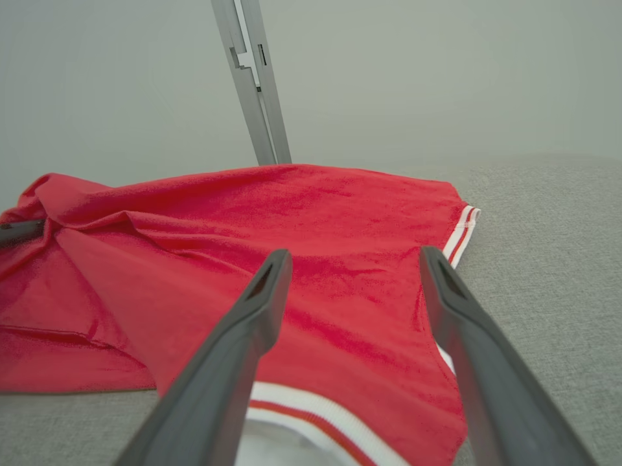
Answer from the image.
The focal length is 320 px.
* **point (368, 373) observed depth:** 16.9 cm
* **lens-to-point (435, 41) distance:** 55.4 cm
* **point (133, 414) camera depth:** 18.9 cm
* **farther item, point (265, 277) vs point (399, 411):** point (399, 411)
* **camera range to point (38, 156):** 75.3 cm
